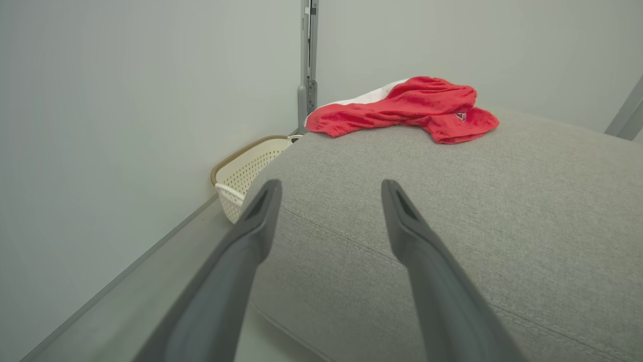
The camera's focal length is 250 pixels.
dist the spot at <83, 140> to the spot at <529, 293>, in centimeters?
around 58 cm
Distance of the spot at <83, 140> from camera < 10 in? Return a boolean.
false
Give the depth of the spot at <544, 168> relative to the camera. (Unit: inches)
around 12 in
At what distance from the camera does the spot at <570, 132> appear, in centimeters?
around 41 cm
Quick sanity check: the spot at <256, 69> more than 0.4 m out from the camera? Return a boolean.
true
